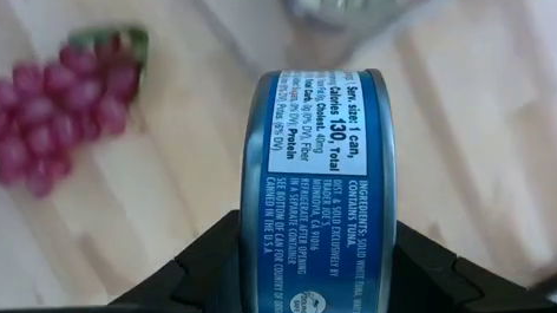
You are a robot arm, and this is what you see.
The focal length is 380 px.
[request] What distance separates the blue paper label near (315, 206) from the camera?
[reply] Roughly 8.1 cm from the viewpoint.
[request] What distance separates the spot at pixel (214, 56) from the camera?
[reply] Roughly 29.3 cm from the viewpoint.
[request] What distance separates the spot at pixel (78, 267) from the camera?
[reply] Roughly 29.3 cm from the viewpoint.
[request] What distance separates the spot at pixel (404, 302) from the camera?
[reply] Roughly 7.7 cm from the viewpoint.
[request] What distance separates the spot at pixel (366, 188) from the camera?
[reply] Roughly 8.1 cm from the viewpoint.
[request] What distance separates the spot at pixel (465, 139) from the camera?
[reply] Roughly 32.1 cm from the viewpoint.
